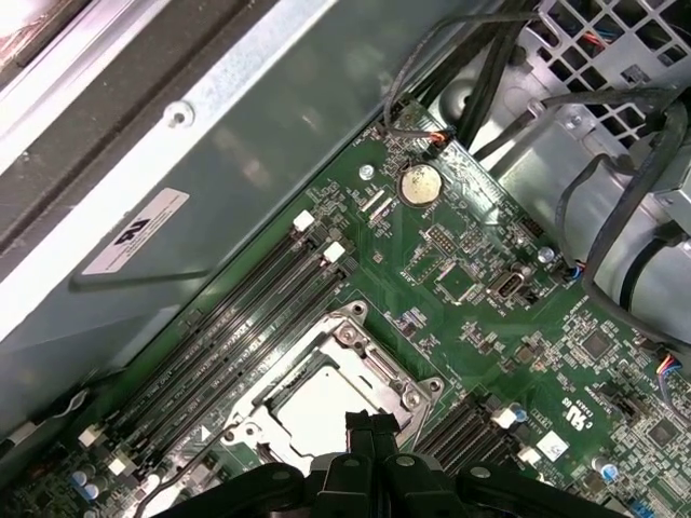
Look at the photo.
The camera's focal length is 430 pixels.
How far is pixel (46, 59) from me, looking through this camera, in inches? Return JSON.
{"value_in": 9.4}

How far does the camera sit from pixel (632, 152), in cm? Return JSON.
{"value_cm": 18.3}

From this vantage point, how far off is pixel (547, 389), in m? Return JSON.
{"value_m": 0.220}

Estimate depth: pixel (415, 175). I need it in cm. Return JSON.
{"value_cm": 21.2}

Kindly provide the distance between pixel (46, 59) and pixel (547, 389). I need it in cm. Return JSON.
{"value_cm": 32.9}

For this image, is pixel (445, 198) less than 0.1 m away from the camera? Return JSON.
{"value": false}

